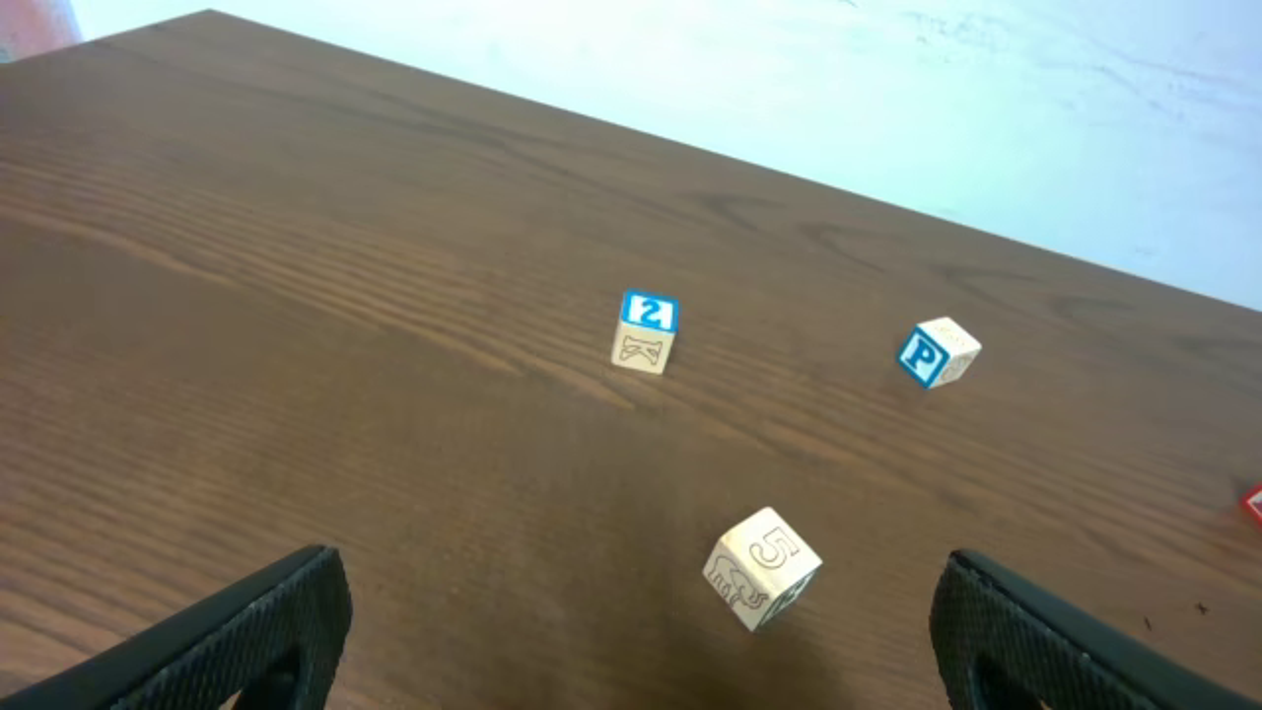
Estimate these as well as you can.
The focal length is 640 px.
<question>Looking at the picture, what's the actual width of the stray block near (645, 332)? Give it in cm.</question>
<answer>About 3 centimetres.</answer>
